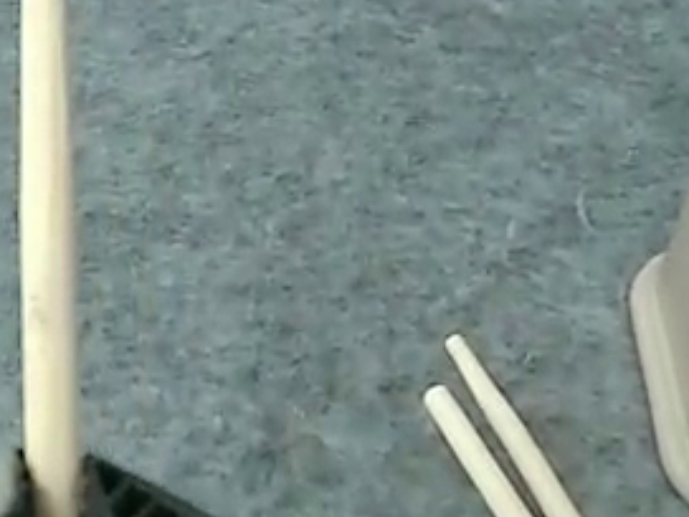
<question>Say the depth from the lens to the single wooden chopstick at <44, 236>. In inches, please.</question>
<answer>4.3 inches, roughly.</answer>
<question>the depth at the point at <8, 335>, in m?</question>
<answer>That's 0.253 metres.</answer>
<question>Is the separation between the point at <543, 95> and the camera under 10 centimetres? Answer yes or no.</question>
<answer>no</answer>
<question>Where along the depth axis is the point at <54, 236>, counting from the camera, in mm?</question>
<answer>Its depth is about 110 millimetres.</answer>
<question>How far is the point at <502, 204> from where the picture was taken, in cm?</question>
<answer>Its depth is about 28.9 centimetres.</answer>
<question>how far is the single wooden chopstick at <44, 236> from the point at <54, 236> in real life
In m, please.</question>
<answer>Best guess: 0.001 metres.</answer>
